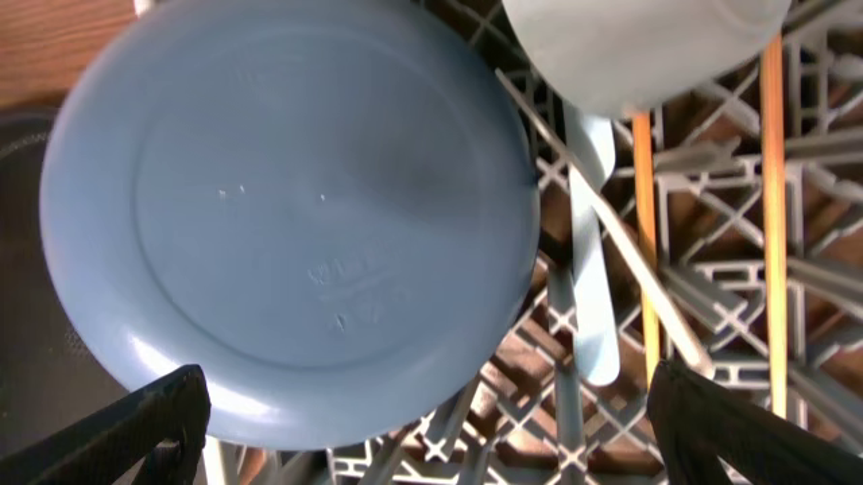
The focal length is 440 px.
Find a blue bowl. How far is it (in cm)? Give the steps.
Position in the image: (291, 221)
Opposite edges: (41, 224), (538, 224)
Span in the image = 538 - 41 = 497 px
True span ~ 17.5 cm
Distance from the camera = focal length * true span / span in the image = 440 * 17.5 / 497 = 15.5 cm
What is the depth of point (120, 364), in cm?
14.6
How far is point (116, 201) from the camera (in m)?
0.13
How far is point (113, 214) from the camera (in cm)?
13.3
